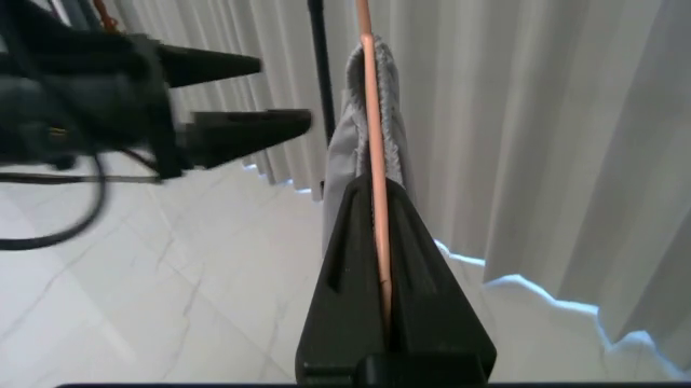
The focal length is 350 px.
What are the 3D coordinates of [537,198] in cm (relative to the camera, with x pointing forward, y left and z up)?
(115.5, -64.8, -1.5)

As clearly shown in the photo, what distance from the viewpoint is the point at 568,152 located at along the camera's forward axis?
40.15 inches

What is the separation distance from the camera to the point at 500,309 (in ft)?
4.14

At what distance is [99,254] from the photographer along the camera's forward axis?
1706mm

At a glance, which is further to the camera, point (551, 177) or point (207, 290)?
point (207, 290)

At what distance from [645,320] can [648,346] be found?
4.40 inches

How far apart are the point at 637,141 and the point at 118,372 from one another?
1.74 meters

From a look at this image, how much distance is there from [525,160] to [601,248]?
368 mm

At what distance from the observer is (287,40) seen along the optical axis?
1512mm

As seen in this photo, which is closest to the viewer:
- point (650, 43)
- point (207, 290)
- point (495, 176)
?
point (650, 43)

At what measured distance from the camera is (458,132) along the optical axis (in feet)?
4.07

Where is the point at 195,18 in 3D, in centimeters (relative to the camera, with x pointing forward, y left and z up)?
(172.5, 73.5, 87.9)

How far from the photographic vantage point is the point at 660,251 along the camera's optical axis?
0.94 metres

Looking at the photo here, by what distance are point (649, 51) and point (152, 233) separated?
81.40 inches

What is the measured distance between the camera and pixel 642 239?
3.220 feet

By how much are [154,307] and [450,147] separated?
52.89 inches

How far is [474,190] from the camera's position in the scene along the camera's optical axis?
4.311 feet

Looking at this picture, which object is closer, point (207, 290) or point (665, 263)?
point (665, 263)

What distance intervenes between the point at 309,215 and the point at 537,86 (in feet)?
3.95

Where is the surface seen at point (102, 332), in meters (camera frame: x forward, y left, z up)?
(1.323, 0.929, -0.534)

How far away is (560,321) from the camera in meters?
1.19

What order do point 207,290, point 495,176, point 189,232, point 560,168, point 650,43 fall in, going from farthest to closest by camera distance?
point 189,232 > point 207,290 > point 495,176 > point 560,168 > point 650,43

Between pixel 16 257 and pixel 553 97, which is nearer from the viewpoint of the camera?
pixel 553 97
